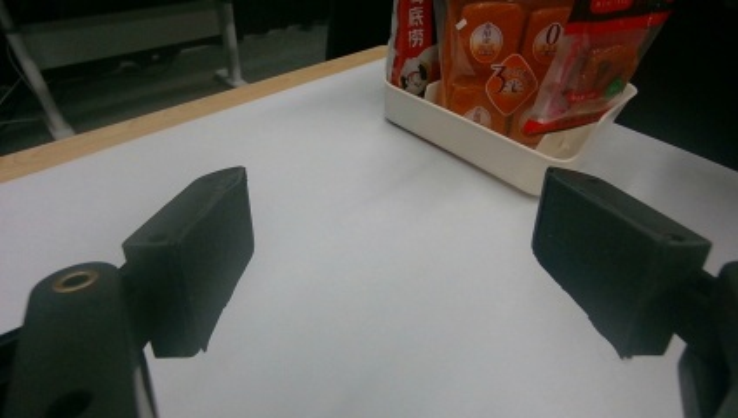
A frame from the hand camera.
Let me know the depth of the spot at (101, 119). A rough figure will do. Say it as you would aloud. One hundred fifty-three centimetres
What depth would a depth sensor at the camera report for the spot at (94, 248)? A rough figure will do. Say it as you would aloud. Twenty-eight centimetres
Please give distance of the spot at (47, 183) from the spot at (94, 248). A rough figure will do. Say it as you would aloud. Ten centimetres
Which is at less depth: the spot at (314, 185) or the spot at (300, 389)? The spot at (300, 389)
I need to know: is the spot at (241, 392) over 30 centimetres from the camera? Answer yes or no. No
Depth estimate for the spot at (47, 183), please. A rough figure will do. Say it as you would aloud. Thirty-two centimetres
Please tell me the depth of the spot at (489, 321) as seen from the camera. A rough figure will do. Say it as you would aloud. Twenty-seven centimetres
